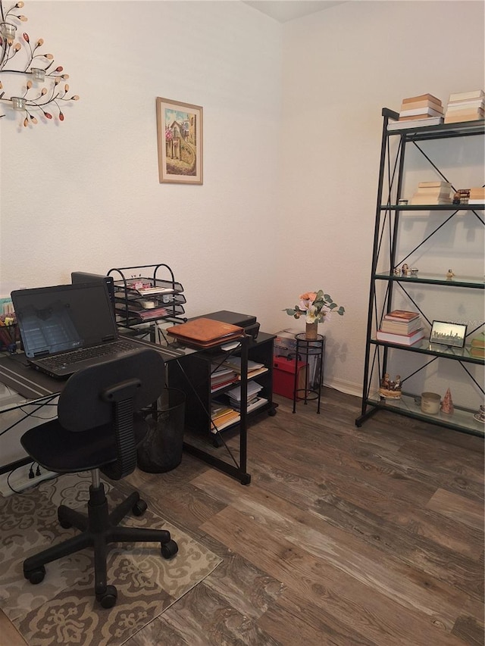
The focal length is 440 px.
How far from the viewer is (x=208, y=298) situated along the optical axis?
3.10 m

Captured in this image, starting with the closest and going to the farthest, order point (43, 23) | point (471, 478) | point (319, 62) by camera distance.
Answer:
point (43, 23), point (471, 478), point (319, 62)

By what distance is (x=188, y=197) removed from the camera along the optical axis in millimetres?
2830

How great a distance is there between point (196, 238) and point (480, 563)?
230 cm

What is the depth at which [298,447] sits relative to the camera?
263 centimetres

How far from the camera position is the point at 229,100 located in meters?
2.99

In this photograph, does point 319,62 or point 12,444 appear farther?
point 319,62

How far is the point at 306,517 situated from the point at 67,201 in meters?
1.92

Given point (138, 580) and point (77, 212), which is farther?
point (77, 212)

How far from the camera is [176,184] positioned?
2738 mm

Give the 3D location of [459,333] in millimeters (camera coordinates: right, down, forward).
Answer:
(1304, 64, 2652)

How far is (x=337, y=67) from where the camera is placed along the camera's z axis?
309cm

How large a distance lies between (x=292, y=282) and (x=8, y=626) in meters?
2.81

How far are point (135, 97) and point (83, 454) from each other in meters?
1.91

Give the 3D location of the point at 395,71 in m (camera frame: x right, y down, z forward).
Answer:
(0.99, -1.62, 2.85)

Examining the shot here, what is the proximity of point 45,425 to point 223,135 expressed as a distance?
2.21 meters

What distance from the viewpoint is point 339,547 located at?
1867 millimetres

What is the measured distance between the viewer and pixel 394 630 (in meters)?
1.52

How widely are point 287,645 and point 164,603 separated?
454 mm

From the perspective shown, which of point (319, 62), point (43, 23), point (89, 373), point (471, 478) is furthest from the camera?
point (319, 62)

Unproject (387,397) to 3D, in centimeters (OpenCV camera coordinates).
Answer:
(95, 49, 290)

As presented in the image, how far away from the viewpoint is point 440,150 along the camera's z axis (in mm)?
2711

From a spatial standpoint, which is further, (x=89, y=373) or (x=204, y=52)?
(x=204, y=52)
